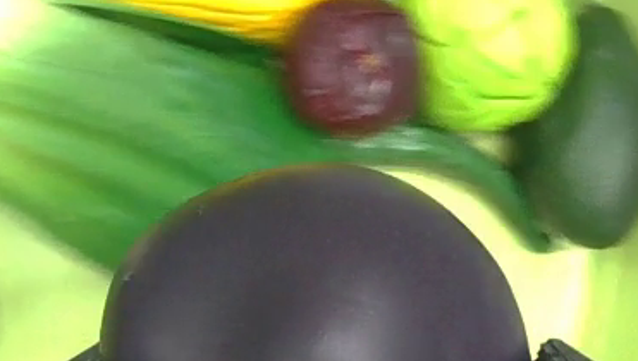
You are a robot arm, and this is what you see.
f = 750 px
What's the camera's distance to the point at (57, 299), in inches? Return JSON.
Answer: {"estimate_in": 11.6}
Would the point at (160, 274) be farther from the viewpoint than the point at (430, 126)? Return JSON.
Answer: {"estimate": false}
Can you tell me whether the point at (618, 136) or the point at (177, 334) is closer to the camera? Return JSON.
Answer: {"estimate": "point at (177, 334)"}
What's the z-distance of the point at (501, 165) from the camera, in inches? Return JSON.
Answer: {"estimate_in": 12.5}
Please tell me the depth of the point at (545, 282) as seen from the camera. Report lengths in inches. Return JSON.
Answer: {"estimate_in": 13.2}
How far from the point at (57, 299) is the point at (430, 126), in inches? Return JSON.
Answer: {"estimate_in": 6.4}
